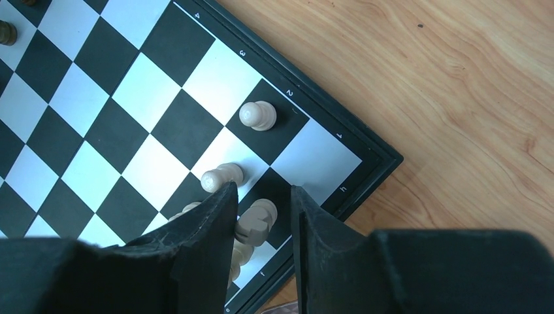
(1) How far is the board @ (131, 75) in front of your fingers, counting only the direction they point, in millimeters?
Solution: Roughly 68 millimeters ahead of the tips.
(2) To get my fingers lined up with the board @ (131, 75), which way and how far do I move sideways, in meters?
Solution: Probably 0.083 meters left.
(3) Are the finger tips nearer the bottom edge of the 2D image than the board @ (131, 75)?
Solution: Yes.
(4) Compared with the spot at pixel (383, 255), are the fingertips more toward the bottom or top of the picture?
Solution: The fingertips are closer to the top edge than the spot at pixel (383, 255).
